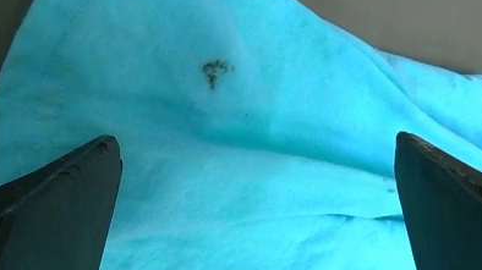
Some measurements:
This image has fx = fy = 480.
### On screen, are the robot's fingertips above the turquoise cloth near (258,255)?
Yes.

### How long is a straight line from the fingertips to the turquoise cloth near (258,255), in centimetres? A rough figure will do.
8 centimeters away.

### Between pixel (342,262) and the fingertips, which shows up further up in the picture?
In the picture, the fingertips appear further up.

